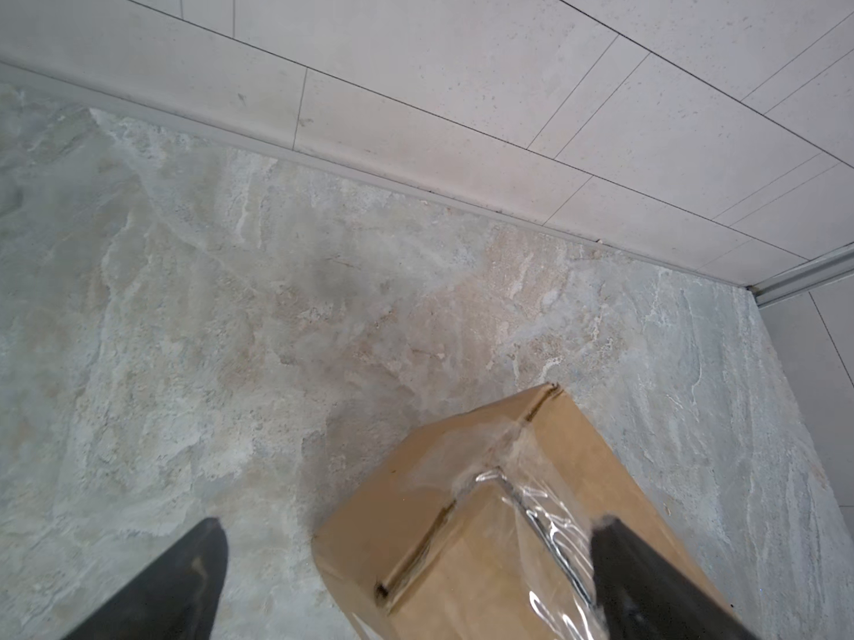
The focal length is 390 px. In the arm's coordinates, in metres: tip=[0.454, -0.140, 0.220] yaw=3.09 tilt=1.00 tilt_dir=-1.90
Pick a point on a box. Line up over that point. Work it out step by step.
Box: pixel (501, 523)
Spot straight below the gripper: (283, 535)
Gap right in the image ≈ 0.063 m
Gap up in the image ≈ 0.004 m
Image right, in the arm's axes = (cos(yaw), sin(yaw)) = (cos(3.09), sin(3.09)) = (-0.999, 0.052)
Image up, in the arm's axes = (-sin(yaw), cos(yaw)) = (-0.052, -0.999)
Move = gap right × image right + gap up × image up = 0.063 × (-0.999, 0.052) + 0.004 × (-0.052, -0.999) = (-0.063, -0.001) m
Target = tip + move = (0.454, -0.140) + (-0.063, -0.001) = (0.391, -0.141) m
Length of the move = √((-0.063)² + (-0.001)²) = 0.063 m
Lined up to begin with (within 0.02 m)? 0.063 ≥ 0.02, so no
